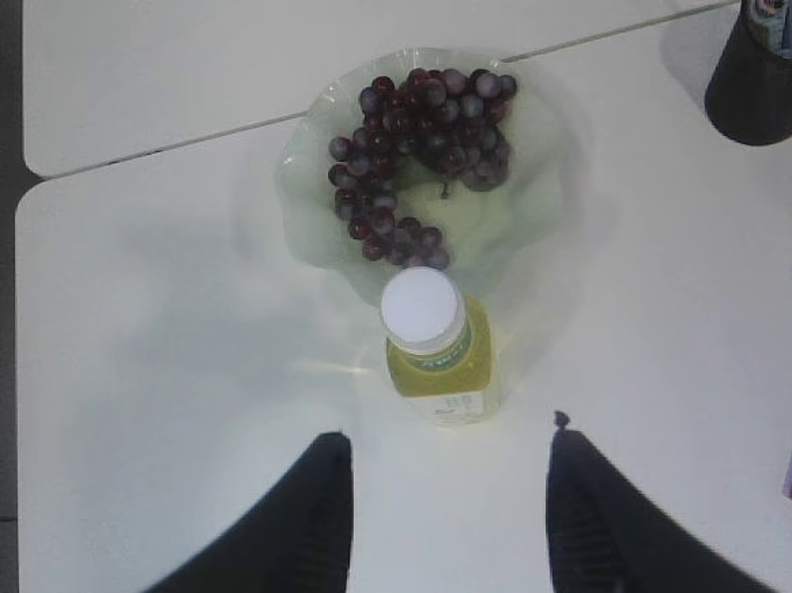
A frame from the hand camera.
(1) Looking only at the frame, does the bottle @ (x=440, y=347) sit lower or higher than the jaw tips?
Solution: higher
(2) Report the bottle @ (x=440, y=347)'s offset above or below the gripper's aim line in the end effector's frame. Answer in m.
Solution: down by 0.06 m
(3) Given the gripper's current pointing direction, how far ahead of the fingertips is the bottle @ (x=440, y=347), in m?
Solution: 0.19 m
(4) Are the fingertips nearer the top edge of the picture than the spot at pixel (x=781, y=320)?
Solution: no
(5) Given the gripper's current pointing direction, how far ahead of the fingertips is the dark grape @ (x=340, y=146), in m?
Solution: 0.43 m
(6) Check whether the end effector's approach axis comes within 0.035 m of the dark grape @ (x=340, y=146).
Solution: no
